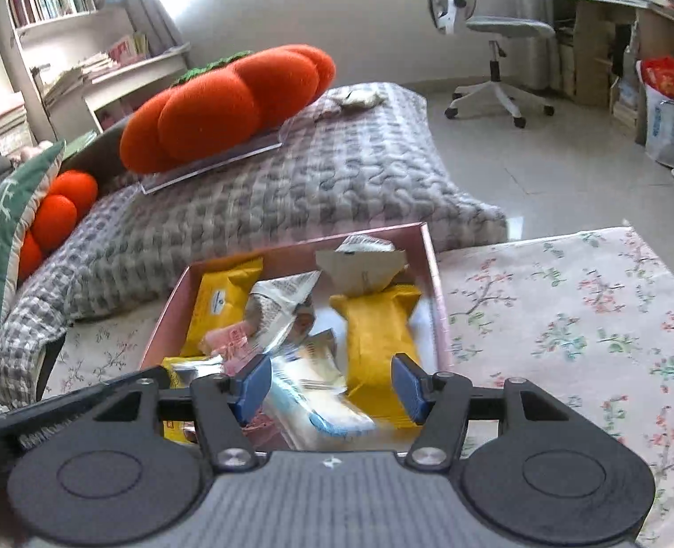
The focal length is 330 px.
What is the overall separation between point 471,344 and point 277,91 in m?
0.359

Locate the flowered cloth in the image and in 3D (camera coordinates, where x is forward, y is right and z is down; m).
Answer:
[577,302], at (0.226, 0.205, 0.022)

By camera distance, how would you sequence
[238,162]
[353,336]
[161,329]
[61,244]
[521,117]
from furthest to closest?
[521,117] > [61,244] > [238,162] > [161,329] > [353,336]

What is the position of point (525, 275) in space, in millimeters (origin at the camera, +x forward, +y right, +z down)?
(262, 168, 1)

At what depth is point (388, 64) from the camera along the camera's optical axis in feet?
5.542

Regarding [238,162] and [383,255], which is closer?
[383,255]

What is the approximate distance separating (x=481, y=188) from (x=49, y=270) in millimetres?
1115

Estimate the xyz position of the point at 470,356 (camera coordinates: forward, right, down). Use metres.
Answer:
(0.224, 0.098, 0.060)

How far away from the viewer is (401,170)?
323mm

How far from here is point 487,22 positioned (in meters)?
0.941

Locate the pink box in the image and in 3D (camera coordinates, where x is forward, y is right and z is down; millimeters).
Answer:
(431,268), at (233, 68, -4)

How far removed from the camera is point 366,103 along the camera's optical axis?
47.6 centimetres

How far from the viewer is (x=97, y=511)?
3.2 centimetres

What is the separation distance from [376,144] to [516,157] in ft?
3.138

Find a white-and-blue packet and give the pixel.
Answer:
(320, 403)

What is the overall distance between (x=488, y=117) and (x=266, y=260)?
1504 mm

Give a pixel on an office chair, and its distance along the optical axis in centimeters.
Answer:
(498, 30), 95.1 centimeters

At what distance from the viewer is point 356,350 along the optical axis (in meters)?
0.202

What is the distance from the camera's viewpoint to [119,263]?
1.160 feet

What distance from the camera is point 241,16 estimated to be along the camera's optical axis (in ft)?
4.697
